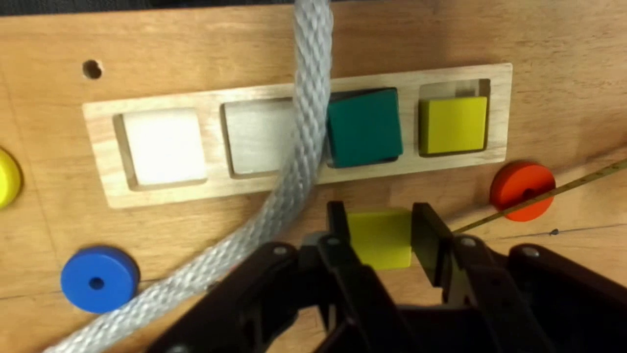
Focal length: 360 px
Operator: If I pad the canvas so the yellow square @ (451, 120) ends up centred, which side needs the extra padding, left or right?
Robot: right
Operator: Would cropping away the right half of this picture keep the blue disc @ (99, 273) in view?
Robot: yes
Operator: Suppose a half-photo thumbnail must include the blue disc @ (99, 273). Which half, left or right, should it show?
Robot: left
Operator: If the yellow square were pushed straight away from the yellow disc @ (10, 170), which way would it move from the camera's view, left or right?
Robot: right
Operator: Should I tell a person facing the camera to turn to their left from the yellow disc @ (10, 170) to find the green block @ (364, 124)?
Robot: yes
